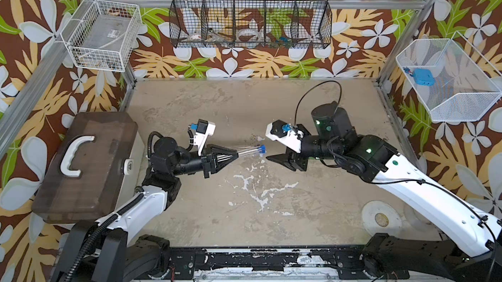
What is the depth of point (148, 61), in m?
1.189
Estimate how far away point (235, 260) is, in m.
0.768
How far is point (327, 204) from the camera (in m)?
0.868
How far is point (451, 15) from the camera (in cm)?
85.1
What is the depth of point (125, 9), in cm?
94.2
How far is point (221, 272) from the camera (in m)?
0.748
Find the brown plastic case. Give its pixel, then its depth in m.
(83, 172), 0.722 m
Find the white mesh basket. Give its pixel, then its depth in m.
(456, 83), 0.823 m
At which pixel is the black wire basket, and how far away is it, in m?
(204, 19), 0.988 m
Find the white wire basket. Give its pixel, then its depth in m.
(102, 35), 0.872 m
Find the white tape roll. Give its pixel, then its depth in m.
(377, 216), 0.838 m
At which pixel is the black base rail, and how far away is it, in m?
(195, 263), 0.758 m
